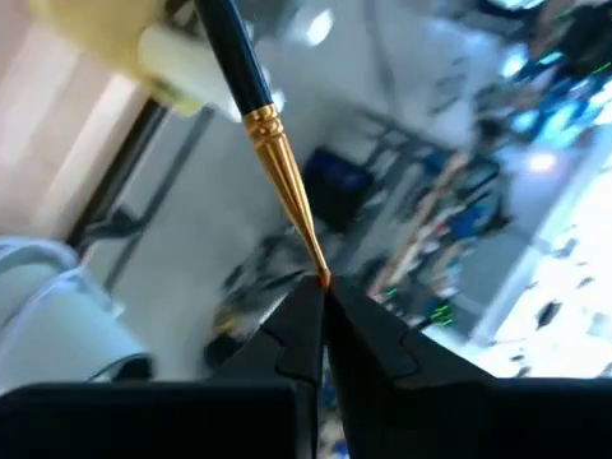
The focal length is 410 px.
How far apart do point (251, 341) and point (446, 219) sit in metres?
3.047

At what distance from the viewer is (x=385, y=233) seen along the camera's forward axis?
2948 mm

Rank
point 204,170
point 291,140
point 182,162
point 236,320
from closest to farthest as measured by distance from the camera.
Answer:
point 182,162
point 204,170
point 291,140
point 236,320

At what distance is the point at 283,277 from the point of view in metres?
3.451

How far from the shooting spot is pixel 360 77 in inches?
110.44

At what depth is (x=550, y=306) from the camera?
3.445m

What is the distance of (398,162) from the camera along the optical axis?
283.5cm

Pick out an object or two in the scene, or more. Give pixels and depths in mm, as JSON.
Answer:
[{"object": "thin paintbrush", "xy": [268, 140], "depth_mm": 95}]

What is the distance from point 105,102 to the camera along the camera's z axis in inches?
16.23

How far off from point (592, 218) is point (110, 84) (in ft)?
13.032

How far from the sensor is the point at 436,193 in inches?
106.40

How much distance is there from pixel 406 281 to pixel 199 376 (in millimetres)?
1690

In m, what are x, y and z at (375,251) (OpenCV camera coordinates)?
(0.487, 0.156, 2.956)

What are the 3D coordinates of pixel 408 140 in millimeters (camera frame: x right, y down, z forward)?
(697, -605, 2851)

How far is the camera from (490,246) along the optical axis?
137.50 inches

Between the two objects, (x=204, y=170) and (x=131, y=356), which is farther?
(x=204, y=170)

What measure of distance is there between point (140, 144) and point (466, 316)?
346.4 centimetres

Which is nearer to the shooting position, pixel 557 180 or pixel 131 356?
pixel 131 356
